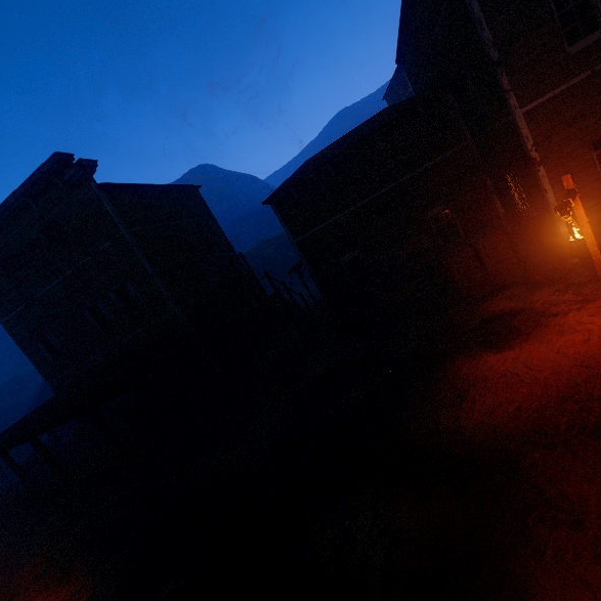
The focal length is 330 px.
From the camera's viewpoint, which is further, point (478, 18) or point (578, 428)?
point (478, 18)

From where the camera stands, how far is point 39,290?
16602mm

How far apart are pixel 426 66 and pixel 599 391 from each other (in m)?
15.3

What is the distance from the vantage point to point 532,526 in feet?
14.8

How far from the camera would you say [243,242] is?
233 feet

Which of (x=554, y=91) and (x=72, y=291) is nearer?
(x=554, y=91)

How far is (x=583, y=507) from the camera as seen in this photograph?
4396 millimetres

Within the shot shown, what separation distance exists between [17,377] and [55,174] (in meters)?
56.6

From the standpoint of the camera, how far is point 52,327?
17160 millimetres

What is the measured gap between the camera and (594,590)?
3629mm

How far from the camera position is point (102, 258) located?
15100 millimetres

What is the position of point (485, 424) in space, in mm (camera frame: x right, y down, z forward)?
(3759, 2504, 6513)

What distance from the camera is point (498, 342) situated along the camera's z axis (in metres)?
8.72

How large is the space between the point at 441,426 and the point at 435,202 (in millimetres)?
9159

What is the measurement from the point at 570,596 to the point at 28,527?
1993cm

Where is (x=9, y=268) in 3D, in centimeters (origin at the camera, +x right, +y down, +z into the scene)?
(-1430, -156, 1660)

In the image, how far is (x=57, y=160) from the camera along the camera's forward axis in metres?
13.8

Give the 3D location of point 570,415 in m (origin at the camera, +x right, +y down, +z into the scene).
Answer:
(4.83, 2.04, 5.70)

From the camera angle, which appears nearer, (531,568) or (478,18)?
(531,568)

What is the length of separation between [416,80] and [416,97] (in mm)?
7191

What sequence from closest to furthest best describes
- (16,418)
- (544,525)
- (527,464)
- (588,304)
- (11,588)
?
(544,525) < (527,464) < (588,304) < (11,588) < (16,418)

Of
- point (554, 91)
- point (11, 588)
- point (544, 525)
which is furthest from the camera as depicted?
point (11, 588)

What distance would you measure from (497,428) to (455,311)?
19.5ft
